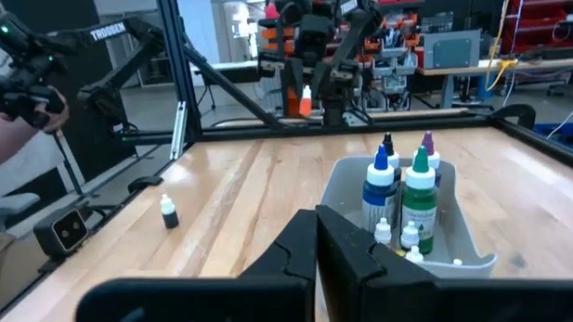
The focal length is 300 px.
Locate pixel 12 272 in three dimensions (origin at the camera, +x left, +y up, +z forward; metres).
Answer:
(0.337, -0.137, 0.366)

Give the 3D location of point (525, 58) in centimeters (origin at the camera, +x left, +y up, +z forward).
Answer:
(-165.5, 70.9, 208.2)

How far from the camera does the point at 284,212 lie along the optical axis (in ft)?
1.427

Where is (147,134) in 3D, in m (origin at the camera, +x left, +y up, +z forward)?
(0.379, 0.073, 0.817)

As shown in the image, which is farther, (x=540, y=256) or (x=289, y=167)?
(x=289, y=167)

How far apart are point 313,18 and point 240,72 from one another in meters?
3.229

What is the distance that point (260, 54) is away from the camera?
540 millimetres

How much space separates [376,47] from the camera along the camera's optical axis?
6.903 ft

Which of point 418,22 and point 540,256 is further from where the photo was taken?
point 418,22

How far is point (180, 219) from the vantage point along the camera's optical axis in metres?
0.439

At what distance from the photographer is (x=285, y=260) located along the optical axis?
0.215 feet

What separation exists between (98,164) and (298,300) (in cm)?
316.9

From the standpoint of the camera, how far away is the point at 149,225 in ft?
1.412

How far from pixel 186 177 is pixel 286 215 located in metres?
0.248

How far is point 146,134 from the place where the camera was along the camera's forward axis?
32.18 inches

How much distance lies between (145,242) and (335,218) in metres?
0.373

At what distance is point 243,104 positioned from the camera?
2.379ft

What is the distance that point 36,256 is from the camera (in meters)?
0.385

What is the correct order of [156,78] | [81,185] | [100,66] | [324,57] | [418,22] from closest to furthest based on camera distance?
[324,57] → [418,22] → [81,185] → [100,66] → [156,78]

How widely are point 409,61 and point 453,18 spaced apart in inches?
69.17

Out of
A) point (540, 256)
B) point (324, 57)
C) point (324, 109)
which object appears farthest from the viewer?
point (324, 109)

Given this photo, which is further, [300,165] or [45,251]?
[300,165]

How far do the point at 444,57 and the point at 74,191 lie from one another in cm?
303.1
